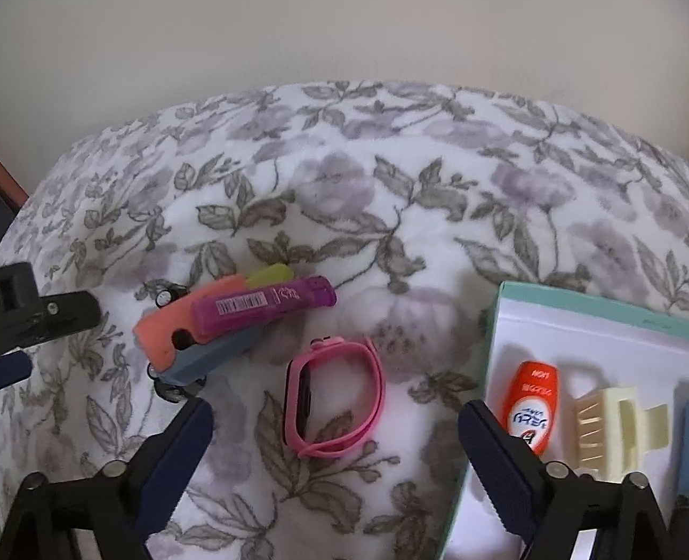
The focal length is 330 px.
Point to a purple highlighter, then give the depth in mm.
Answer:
[263,303], 169 mm

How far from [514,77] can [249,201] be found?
310 mm

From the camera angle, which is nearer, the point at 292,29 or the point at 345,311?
the point at 345,311

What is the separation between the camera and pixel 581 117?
0.851 feet

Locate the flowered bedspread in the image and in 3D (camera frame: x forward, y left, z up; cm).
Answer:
[381, 231], at (21.6, -2.4, 3.2)

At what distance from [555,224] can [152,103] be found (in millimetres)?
589

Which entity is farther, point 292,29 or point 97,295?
point 292,29

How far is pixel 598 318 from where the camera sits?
0.145 metres

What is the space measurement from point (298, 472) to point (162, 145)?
0.407m

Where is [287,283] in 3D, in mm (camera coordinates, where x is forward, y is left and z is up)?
(184, 32, -2)

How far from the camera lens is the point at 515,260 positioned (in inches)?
7.45

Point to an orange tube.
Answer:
(533, 407)

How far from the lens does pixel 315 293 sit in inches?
7.38

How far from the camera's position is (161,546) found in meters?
0.127

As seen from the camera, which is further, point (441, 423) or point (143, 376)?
point (143, 376)

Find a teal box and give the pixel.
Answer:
[494, 359]

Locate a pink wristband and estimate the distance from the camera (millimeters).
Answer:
(333, 397), 167 millimeters

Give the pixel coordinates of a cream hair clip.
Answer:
[615,434]

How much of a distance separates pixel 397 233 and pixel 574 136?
0.227m

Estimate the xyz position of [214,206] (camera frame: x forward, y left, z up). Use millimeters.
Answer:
(258, 108, 64)

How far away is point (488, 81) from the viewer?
29.3 centimetres

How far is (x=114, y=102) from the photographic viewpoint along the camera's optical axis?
0.438 metres

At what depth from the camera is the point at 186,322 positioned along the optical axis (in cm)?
15.6
